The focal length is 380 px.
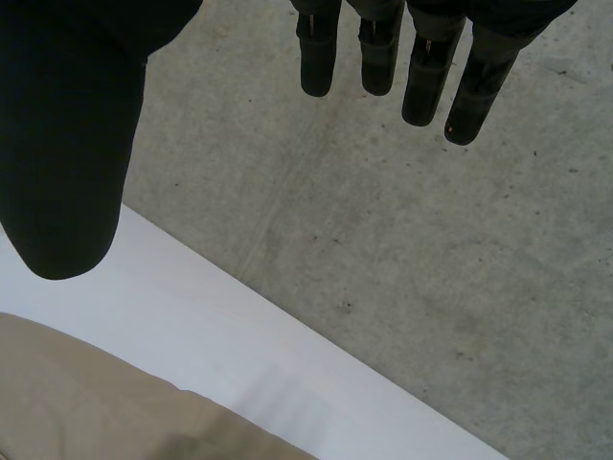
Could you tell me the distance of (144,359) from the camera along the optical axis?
0.437 m

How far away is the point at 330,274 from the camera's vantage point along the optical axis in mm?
687

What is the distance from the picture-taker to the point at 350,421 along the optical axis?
526mm

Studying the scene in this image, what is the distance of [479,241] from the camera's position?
607 mm

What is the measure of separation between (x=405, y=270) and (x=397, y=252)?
0.112ft

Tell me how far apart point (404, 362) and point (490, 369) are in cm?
13.7

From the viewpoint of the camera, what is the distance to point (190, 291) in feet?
2.020

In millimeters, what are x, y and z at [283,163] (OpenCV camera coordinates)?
(-37, -117, 700)

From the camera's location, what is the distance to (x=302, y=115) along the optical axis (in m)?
0.683

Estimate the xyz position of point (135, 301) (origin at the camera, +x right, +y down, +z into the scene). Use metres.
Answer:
(-0.234, 0.104, 0.526)

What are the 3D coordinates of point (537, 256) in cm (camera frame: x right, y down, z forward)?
(36.5, 4.6, 58.2)

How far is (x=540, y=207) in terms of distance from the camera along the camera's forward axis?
57.7 centimetres

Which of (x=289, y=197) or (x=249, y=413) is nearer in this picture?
(x=249, y=413)

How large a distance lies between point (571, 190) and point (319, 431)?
50.4 cm

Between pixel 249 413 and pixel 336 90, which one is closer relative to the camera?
pixel 249 413

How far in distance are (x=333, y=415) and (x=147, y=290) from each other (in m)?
0.323

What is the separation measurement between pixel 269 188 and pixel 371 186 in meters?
0.190

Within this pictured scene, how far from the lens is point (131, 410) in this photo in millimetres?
342

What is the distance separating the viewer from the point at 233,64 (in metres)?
0.717

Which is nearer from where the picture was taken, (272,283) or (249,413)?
(249,413)

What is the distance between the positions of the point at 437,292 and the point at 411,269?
0.185 feet
